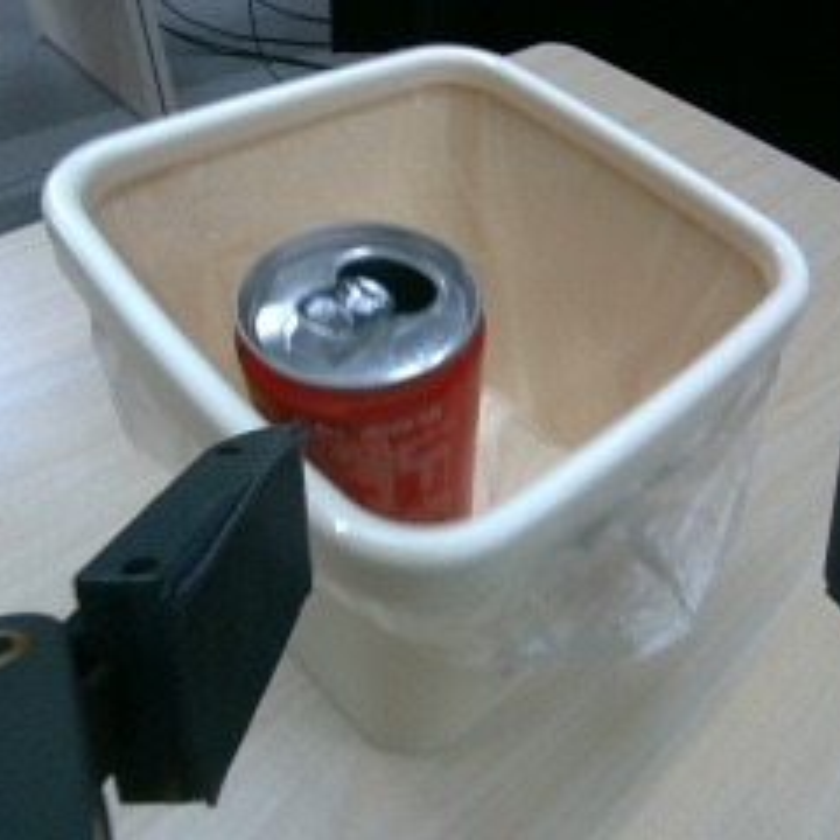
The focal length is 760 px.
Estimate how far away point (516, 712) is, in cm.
26.7
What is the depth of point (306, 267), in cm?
17.6
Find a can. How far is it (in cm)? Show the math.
Location: (358, 299)
Opposite edges: (244, 360), (478, 378)
Size in the image = √((478 - 244)² + (378 - 360)²) = 235 px
Actual size ≈ 5.1 cm
Depth = focal length × actual size / size in the image = 760 × 5.1 / 235 = 16.5 cm
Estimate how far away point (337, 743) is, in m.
0.254
